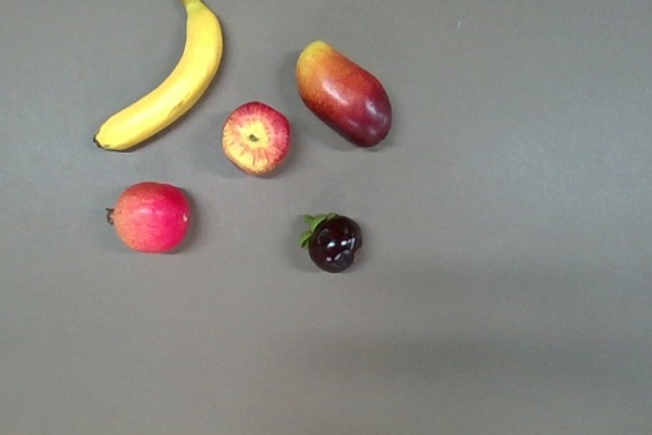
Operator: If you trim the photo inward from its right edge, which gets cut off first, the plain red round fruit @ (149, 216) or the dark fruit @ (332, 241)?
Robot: The dark fruit
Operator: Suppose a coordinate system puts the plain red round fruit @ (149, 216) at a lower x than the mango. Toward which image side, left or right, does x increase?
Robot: Right
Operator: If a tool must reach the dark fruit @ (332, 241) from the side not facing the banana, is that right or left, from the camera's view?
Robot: Right
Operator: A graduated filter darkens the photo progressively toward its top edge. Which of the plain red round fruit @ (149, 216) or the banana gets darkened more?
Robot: The banana
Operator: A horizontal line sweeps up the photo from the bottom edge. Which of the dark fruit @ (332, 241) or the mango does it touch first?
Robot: The dark fruit
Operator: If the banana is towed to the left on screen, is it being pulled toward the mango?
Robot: No
